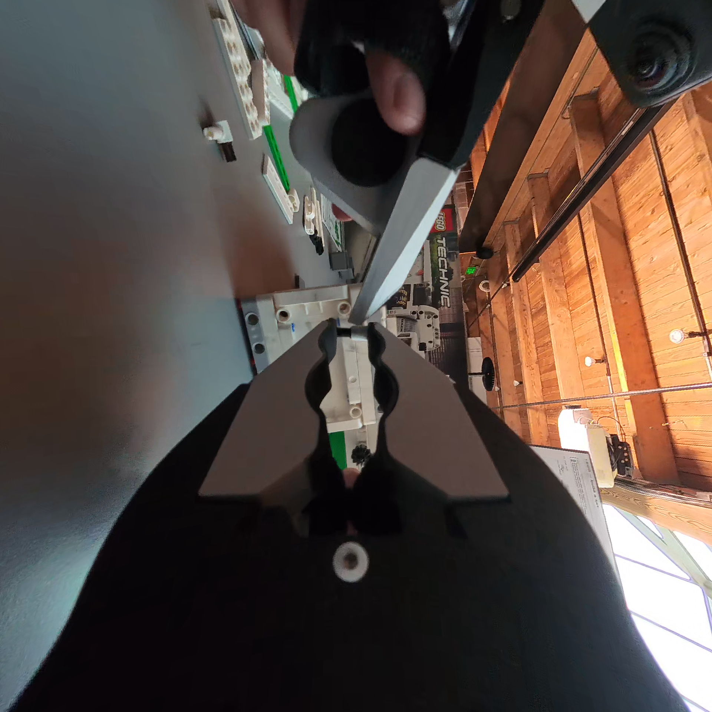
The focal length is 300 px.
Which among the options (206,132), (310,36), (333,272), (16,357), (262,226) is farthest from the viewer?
(333,272)

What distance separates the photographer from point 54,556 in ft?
0.225

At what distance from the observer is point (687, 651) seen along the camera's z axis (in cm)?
388.8

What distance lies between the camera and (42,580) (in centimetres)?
6.6

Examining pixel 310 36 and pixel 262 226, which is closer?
pixel 310 36

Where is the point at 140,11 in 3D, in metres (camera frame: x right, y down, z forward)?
(-0.073, -0.117, 0.101)

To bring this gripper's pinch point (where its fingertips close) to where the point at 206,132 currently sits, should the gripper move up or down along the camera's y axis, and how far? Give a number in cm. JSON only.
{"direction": "up", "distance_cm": 8.4}

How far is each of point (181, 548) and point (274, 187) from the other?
215 millimetres

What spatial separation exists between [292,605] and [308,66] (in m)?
0.138

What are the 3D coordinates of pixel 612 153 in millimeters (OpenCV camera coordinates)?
(2520, -1988, 2936)

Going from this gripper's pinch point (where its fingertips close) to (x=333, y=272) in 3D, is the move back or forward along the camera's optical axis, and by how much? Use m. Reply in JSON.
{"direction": "forward", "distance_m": 0.259}

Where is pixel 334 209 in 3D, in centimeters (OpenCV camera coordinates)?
(-2.0, -14.1, 28.6)

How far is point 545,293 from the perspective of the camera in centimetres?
469.2

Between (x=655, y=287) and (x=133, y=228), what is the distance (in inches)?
171.13

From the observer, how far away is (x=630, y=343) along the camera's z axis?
3191 millimetres

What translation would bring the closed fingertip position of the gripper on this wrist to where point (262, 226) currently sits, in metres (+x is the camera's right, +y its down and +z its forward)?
(-0.058, -0.067, 0.038)

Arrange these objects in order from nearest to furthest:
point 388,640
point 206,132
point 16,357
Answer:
1. point 388,640
2. point 16,357
3. point 206,132

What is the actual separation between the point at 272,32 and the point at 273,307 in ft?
0.347

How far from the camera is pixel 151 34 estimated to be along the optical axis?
0.106m

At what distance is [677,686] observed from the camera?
390.9cm

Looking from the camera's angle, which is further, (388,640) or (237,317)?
(237,317)

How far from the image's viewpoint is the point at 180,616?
0.044 meters

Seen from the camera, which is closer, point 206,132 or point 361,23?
point 361,23

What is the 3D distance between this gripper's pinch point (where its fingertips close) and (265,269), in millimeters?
79

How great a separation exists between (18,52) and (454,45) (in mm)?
113

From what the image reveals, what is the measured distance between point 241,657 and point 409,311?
0.477 metres

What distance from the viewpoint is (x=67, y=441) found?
0.072 meters
